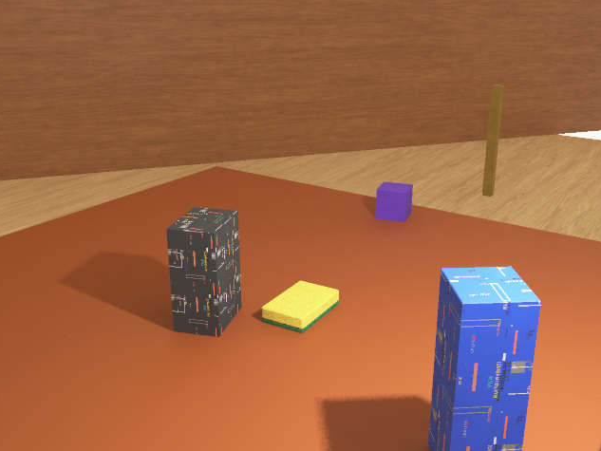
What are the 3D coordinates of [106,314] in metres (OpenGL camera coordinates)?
(-0.280, -0.129, -1.022)

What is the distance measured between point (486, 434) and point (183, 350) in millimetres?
430

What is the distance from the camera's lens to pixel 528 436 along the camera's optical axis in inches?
29.42

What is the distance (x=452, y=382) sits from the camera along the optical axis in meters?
0.63

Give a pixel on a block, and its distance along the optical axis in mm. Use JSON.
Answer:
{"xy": [394, 201], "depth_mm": 1384}

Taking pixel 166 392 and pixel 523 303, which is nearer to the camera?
pixel 523 303

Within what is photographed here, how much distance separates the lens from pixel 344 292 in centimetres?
108.5

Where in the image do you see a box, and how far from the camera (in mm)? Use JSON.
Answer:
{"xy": [204, 271], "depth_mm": 927}

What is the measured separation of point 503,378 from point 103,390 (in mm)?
471

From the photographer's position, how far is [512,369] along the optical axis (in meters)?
0.62

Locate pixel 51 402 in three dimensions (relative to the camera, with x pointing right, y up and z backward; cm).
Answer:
(-28.7, -20.4, -81.7)

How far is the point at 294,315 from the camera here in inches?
37.93

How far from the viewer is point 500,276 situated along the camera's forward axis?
0.65 m

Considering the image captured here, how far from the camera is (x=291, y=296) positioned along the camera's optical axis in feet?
3.34

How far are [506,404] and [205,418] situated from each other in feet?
1.10

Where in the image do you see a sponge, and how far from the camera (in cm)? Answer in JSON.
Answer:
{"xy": [300, 306], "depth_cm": 99.0}

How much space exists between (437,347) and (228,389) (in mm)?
277

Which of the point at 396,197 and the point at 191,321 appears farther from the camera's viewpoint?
the point at 396,197

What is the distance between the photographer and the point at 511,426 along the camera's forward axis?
64.3cm

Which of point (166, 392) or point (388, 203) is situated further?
point (388, 203)
